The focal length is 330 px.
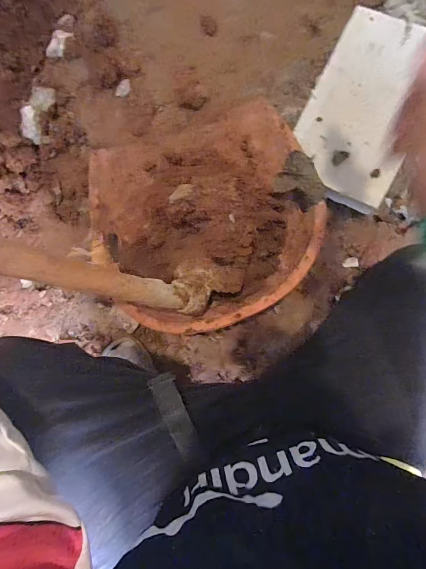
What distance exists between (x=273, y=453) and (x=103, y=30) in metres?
0.836

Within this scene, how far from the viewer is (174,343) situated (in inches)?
27.34

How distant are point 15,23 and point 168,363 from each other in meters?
0.940

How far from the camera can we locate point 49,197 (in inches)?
27.35

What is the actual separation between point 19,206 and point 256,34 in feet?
2.030

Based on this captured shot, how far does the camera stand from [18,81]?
2.740 feet

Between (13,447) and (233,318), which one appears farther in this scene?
(233,318)

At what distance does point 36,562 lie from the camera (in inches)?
7.96

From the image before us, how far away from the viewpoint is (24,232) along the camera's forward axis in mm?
701

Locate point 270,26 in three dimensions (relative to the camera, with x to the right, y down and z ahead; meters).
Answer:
(0.124, -0.552, 0.717)

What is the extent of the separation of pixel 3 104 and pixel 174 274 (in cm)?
65.9

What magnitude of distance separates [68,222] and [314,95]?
0.543 m

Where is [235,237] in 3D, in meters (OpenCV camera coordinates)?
(0.031, -0.067, 0.476)

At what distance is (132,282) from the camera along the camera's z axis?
455 mm

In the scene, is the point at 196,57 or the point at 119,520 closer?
the point at 119,520

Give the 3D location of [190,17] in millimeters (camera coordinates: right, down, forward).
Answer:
(-48, -564, 706)

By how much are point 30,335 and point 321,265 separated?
633mm

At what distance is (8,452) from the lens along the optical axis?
0.228 meters

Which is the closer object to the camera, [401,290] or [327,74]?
[401,290]

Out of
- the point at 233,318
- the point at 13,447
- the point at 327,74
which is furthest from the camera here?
the point at 327,74

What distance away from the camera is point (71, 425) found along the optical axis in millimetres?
304

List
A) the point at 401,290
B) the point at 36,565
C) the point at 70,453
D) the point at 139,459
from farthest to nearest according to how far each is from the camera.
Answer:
the point at 401,290 > the point at 139,459 > the point at 70,453 > the point at 36,565

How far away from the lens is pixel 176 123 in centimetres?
70.0
